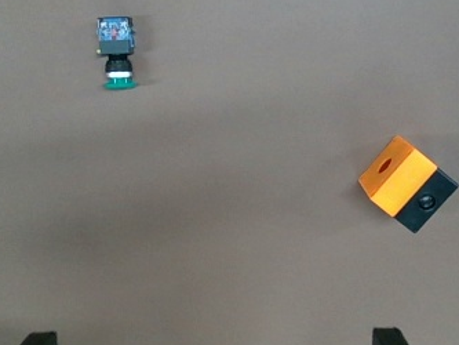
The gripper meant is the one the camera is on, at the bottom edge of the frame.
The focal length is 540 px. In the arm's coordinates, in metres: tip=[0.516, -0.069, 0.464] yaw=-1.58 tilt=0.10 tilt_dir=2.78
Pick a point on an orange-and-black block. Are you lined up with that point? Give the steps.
Orange-and-black block: pixel (403, 182)
Spot straight below the gripper: (251, 111)
Offset right in the image ≈ 0.160 m
Offset up in the image ≈ -0.066 m
Image right, in the arm's axes = (cos(yaw), sin(yaw)) = (cos(-1.58), sin(-1.58)) = (-0.009, -1.000)
Image up, in the arm's axes = (-sin(yaw), cos(yaw)) = (1.000, -0.009)
Move = offset right * image right + offset up * image up = 0.160 * (-0.009, -1.000) + (-0.066) * (1.000, -0.009) = (-0.067, -0.159) m
Goal = tip + move = (0.516, -0.069) + (-0.067, -0.159) = (0.449, -0.228) m
Distance to move = sqrt((-0.067)^2 + (-0.159)^2) = 0.173 m
Lined up (within 0.02 m)? 0.173 >= 0.02, so no
